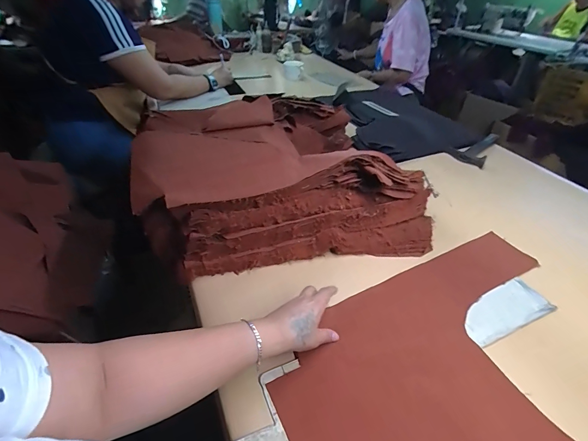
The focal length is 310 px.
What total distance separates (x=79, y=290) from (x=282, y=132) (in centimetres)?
62.7

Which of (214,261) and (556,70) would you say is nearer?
(214,261)

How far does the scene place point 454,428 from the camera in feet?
1.206

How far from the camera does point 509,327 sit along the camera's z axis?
0.463 metres

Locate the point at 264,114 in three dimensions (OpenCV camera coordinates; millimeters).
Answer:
(-72, -256, 754)

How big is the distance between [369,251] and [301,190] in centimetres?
16.9

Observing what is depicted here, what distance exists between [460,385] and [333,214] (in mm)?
311

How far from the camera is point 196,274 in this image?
0.511 m

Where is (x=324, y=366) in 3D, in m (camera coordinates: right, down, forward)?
(0.040, 0.193, 0.413)

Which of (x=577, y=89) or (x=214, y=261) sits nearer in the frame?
(x=214, y=261)

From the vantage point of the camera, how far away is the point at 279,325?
1.239ft

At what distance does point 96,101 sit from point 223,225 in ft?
2.711

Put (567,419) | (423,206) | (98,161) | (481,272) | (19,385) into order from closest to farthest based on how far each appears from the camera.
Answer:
1. (19,385)
2. (567,419)
3. (481,272)
4. (423,206)
5. (98,161)

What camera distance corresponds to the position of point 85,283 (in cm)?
77.5

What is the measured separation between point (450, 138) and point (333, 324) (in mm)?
711

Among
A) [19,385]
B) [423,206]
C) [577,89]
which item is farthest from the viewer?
[577,89]

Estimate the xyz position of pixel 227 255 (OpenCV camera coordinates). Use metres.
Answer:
(-0.112, 0.059, 0.521)

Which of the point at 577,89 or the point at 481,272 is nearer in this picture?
the point at 481,272

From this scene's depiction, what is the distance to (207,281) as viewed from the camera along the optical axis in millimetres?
522

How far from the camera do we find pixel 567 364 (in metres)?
0.425

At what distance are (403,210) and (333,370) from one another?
0.326 m

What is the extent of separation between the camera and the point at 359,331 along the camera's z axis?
455 millimetres

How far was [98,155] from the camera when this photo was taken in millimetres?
1142
